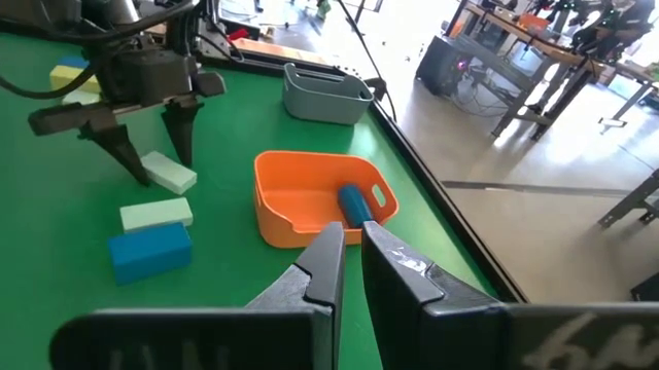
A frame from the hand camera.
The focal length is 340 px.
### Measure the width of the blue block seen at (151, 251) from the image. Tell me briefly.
Just about 0.040 m.

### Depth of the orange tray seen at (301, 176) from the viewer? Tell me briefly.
About 0.405 m.

